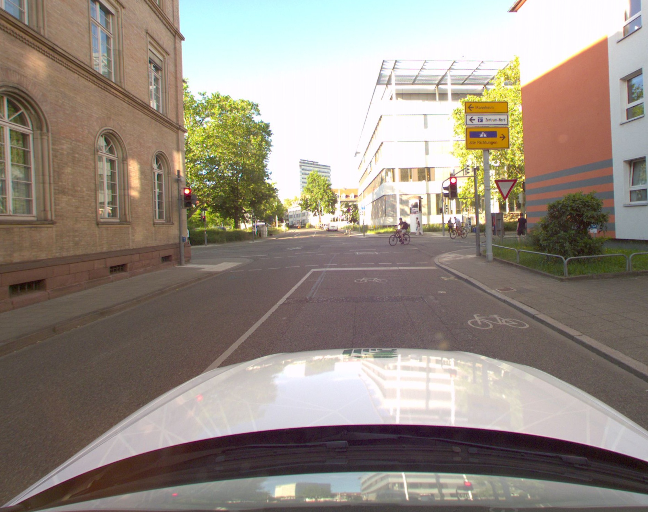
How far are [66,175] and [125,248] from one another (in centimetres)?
308

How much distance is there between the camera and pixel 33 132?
838 centimetres

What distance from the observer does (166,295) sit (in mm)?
9281

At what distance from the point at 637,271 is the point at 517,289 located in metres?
2.94

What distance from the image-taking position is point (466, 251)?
15.2 m

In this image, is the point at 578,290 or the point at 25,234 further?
the point at 25,234

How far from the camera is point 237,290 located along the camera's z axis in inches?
354

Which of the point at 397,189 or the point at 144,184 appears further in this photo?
the point at 397,189

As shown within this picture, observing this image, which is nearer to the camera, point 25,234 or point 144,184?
point 25,234

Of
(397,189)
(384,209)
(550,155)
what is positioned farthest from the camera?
(384,209)

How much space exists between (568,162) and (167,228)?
659 inches

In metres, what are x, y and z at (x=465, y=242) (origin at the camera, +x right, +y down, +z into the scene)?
(9.44, -0.88, 21.07)

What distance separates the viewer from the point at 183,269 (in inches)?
541

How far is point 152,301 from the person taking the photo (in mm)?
8601

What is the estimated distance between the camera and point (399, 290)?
7556 mm

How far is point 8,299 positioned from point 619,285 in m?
12.2

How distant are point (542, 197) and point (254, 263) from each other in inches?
542

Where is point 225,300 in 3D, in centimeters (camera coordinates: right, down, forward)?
(-208, 94, 782)

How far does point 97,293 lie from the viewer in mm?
9232

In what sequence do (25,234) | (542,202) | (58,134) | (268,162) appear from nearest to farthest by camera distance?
1. (25,234)
2. (58,134)
3. (542,202)
4. (268,162)

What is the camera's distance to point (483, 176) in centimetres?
3051

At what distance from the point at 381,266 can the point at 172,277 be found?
22.5ft

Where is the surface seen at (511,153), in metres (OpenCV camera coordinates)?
(18.87, -10.07, 30.35)
